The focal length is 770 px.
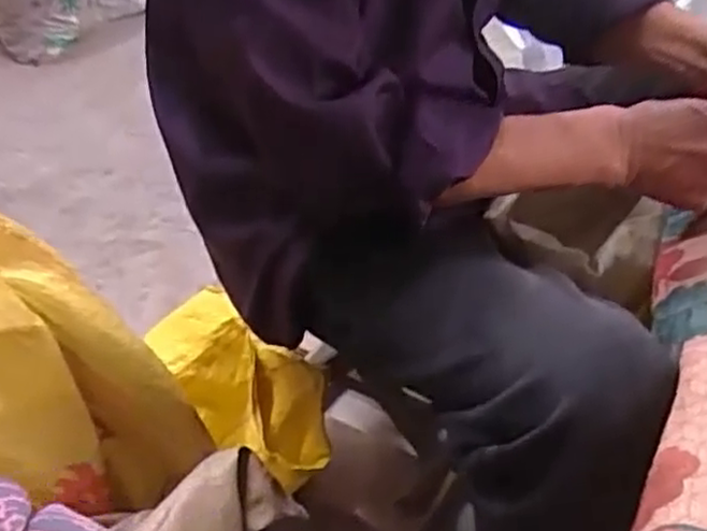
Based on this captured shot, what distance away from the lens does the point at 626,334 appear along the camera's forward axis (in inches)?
19.37

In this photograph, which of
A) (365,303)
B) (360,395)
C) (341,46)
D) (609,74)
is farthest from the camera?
(360,395)

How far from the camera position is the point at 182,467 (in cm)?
75.5

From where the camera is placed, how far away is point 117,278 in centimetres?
135.0

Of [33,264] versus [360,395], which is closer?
[33,264]

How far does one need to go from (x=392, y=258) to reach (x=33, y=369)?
0.339 metres

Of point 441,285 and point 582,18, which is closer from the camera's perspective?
point 441,285

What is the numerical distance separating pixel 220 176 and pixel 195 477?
0.282m

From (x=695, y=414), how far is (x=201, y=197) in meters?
0.468

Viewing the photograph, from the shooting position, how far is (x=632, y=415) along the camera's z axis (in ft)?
1.495

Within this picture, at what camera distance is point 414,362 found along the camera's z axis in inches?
23.07

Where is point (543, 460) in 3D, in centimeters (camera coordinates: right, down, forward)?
(11.5, 11.9, 46.9)

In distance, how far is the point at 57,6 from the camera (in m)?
2.087

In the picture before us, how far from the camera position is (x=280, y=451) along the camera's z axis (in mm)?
897

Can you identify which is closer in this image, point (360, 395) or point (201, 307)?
point (201, 307)

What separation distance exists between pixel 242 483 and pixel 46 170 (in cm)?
112.9

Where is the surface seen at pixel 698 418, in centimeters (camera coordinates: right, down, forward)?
(19.7, 8.7, 43.8)

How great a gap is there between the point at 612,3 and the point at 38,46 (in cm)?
168.4

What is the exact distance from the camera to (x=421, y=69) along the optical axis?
2.358 feet

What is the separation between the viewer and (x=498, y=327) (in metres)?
0.502

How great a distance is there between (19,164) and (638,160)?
4.633 feet

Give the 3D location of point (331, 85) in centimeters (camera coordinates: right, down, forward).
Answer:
(-1.7, -13.6, 58.6)

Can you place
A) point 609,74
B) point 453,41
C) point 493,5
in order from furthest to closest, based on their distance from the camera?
point 609,74
point 493,5
point 453,41
